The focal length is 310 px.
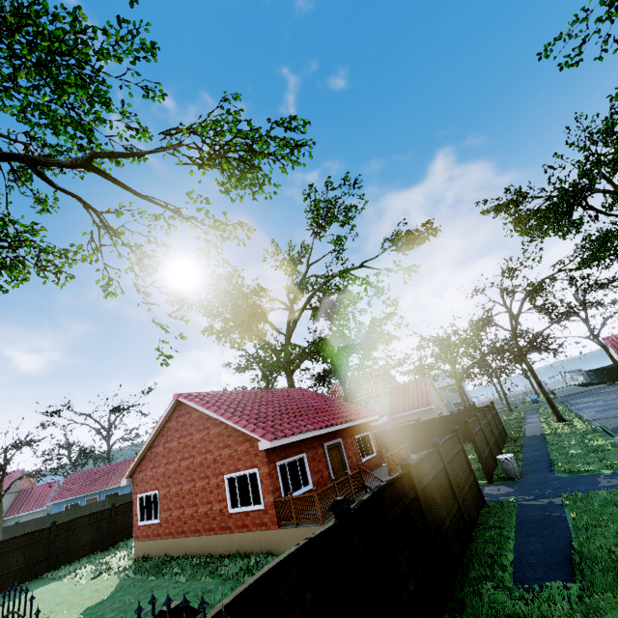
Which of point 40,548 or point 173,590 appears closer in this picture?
point 173,590

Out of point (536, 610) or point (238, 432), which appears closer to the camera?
point (536, 610)

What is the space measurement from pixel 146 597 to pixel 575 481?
15234 millimetres

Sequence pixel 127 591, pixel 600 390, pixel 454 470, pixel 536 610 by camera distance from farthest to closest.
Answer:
pixel 600 390
pixel 127 591
pixel 454 470
pixel 536 610

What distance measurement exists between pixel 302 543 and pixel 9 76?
25.2 metres

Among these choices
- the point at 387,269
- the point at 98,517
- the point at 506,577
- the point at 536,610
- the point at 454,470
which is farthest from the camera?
the point at 387,269

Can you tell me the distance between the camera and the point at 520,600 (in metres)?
5.82

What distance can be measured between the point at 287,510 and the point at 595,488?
1015 centimetres

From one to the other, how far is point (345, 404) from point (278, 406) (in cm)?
584

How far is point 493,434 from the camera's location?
18062 millimetres

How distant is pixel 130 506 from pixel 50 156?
2730 centimetres

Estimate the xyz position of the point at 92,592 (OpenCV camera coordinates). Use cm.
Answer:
(-862, 1127, 1229)

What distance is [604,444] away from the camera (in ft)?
47.4

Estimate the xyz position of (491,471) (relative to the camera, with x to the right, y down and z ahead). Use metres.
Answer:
(8.20, 7.29, 13.84)

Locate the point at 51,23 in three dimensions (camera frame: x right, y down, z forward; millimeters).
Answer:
(-11581, -12842, 13906)

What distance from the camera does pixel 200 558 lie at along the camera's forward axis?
40.8 ft

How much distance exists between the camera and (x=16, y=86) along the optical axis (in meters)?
16.3

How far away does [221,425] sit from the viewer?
13742mm

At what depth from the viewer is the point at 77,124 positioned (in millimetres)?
16219

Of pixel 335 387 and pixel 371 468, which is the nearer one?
pixel 371 468

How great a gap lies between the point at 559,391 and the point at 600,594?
69.0 meters

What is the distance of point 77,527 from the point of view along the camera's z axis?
762 inches

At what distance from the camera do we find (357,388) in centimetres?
3075
